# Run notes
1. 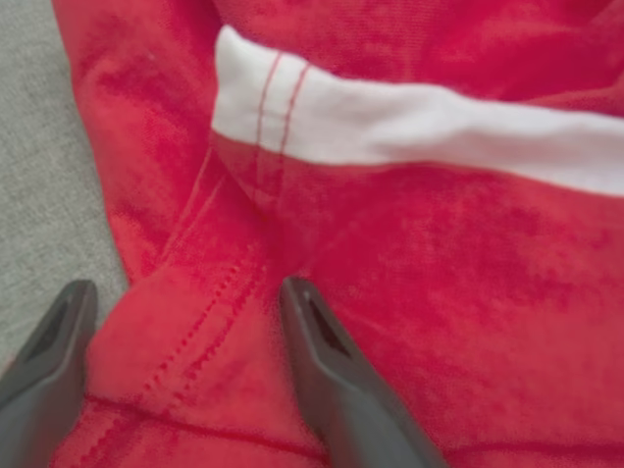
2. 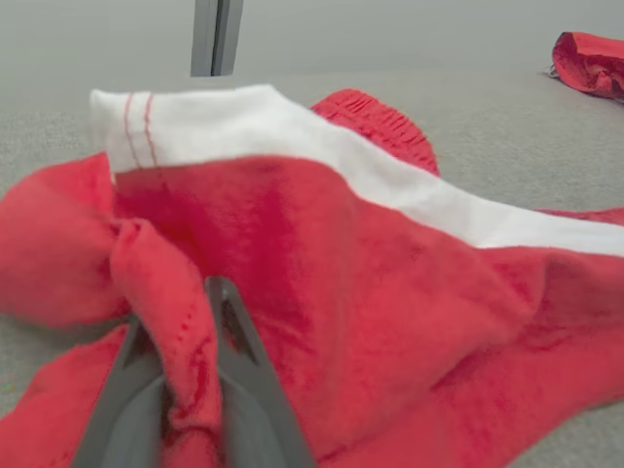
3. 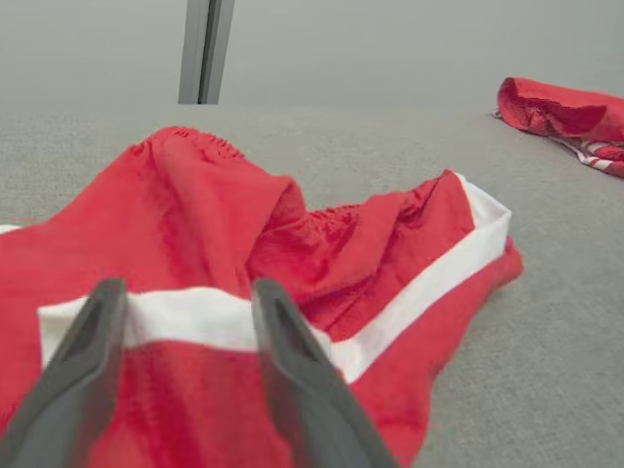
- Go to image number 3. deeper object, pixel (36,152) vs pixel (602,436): Pixel (36,152).
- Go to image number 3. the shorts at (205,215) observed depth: 163 mm.
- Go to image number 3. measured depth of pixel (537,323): 253 mm.
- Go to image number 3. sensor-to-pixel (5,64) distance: 566 mm.
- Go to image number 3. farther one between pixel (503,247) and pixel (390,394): Pixel (503,247).
